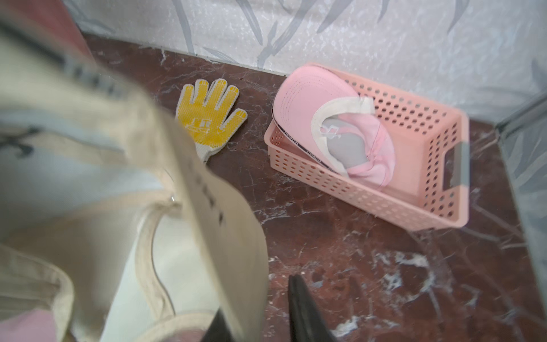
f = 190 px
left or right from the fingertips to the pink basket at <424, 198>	right
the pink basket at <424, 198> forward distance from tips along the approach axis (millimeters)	215
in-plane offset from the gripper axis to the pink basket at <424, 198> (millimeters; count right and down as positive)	(267, 96)
